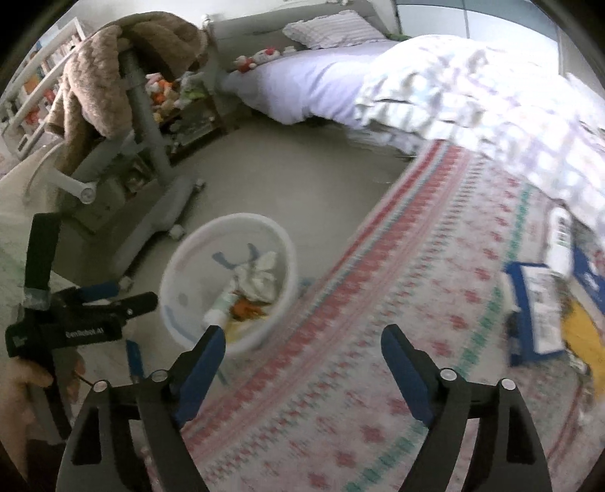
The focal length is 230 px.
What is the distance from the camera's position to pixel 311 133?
99.5cm

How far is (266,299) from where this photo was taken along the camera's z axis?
0.329 metres

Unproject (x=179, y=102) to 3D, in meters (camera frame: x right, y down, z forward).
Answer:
(-0.756, -0.986, 1.000)

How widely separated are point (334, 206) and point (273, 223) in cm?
45.7

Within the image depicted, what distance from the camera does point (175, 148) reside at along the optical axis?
46.63 inches

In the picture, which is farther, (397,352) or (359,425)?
(359,425)

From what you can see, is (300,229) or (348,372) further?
(300,229)

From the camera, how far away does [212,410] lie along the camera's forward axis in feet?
0.566

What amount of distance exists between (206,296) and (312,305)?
0.217 metres

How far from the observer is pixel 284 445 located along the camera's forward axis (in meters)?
0.139

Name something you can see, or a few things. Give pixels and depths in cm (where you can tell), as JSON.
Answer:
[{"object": "checked quilt", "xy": [473, 94]}, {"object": "blue-and-white package", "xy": [537, 310]}, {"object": "bin", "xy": [177, 264], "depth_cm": 28.5}, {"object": "white bottle", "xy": [559, 242]}]

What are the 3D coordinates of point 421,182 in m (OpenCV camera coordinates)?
(0.141, -0.100, 0.244)

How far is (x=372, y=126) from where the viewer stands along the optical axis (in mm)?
393

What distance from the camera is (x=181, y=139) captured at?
1175 millimetres

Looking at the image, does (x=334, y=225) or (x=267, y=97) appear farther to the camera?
(x=267, y=97)

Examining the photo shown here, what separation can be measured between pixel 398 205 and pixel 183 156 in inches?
60.47

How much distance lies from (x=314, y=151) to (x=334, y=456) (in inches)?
38.63

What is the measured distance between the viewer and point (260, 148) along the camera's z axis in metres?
1.032
